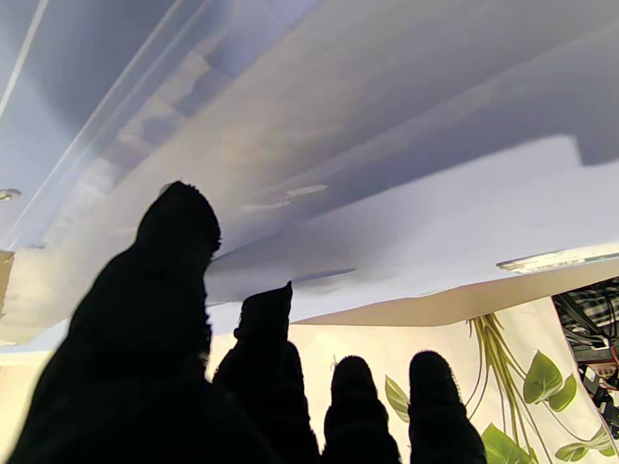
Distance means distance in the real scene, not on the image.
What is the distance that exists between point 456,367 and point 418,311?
5.79 inches

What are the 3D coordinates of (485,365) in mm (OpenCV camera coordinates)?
(271, 206, 552)

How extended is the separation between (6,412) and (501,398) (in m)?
0.67

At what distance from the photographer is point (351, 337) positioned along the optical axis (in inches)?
21.05

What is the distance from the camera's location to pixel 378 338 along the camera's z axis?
0.54 metres

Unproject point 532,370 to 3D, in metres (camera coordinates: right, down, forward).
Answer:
(0.353, 0.220, 0.572)

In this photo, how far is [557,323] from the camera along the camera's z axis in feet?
2.05

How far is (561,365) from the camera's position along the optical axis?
590 mm

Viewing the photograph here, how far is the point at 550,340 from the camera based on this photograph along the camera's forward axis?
60.5 cm

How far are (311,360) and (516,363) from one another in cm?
33.2

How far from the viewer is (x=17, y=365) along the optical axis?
425 millimetres

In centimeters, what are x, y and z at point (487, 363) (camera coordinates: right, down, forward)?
(27.4, 20.3, 55.5)

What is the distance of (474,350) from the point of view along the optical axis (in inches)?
21.94

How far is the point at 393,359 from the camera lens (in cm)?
52.7

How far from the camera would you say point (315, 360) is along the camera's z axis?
506 mm
